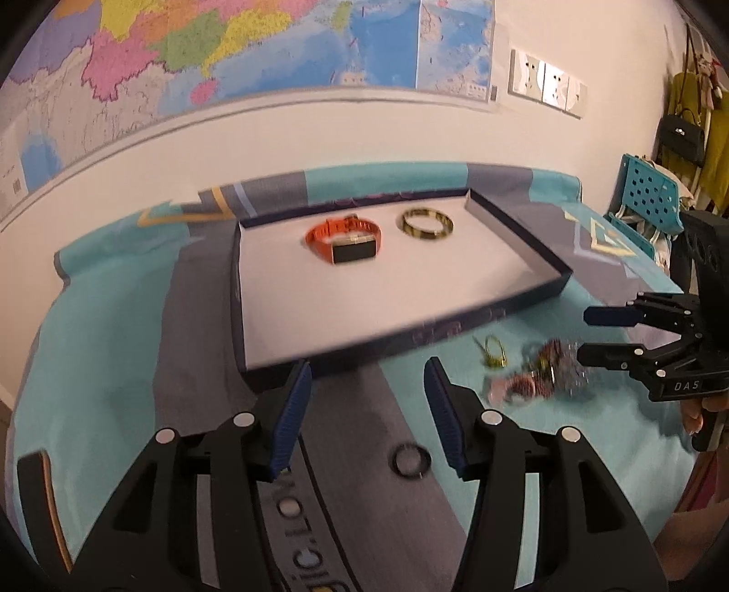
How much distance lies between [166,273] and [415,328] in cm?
26.2

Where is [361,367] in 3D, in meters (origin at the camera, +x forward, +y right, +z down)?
(0.182, -0.003, 0.049)

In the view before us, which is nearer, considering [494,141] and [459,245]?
[459,245]

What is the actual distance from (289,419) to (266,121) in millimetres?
337

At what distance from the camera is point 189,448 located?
0.205ft

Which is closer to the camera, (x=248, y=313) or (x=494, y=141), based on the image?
(x=248, y=313)

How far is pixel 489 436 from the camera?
6.8 cm

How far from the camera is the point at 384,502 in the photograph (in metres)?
0.119

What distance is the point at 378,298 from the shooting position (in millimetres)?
229

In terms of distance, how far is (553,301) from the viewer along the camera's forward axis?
23.3 cm

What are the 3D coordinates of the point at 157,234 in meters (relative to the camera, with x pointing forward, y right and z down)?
(0.293, -0.279, -0.080)

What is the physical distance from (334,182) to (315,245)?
131 mm

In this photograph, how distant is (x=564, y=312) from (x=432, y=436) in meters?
0.184

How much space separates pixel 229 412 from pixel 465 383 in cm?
15.7

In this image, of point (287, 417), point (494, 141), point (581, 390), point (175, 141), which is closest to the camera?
point (287, 417)

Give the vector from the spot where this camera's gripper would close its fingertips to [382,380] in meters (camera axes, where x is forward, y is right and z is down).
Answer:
(0.047, 0.011, 0.022)

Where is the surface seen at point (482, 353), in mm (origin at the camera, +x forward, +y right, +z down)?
(192, 86, 44)

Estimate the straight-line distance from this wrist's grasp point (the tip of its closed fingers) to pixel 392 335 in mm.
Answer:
42

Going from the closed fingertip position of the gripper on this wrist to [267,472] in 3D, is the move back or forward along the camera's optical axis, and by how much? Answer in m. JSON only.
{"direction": "back", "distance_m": 0.070}

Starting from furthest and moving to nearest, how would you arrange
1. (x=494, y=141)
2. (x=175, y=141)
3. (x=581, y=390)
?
(x=494, y=141), (x=175, y=141), (x=581, y=390)

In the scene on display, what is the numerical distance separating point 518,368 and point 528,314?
6.2cm

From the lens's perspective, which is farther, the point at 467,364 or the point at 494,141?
the point at 494,141

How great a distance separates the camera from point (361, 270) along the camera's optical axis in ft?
0.831

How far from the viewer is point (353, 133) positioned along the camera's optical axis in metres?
0.330

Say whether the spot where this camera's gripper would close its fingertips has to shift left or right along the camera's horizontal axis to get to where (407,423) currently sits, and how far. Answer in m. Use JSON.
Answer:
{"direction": "right", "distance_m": 0.025}

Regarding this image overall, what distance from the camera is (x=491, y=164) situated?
418mm

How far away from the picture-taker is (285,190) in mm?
331
